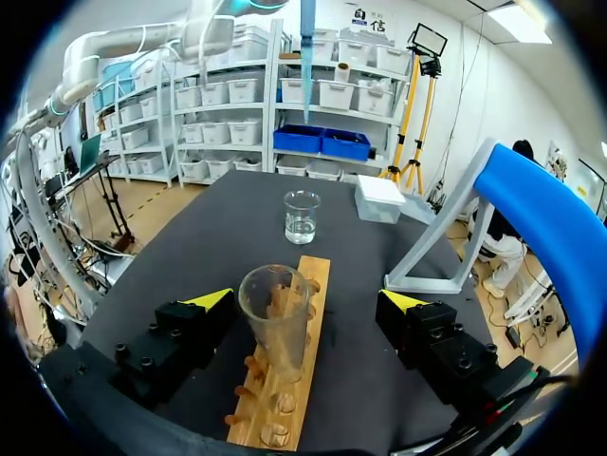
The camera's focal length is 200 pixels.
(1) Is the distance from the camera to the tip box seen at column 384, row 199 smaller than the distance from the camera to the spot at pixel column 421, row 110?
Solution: yes
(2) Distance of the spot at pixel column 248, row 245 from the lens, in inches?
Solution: The depth is 14.3 in.
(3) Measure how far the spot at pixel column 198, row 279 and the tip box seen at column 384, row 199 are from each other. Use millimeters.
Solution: ~407 mm
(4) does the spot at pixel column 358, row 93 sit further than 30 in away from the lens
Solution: yes
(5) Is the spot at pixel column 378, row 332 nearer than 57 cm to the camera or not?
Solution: yes
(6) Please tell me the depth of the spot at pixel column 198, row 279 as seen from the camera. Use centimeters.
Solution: Maybe 28.4 cm.
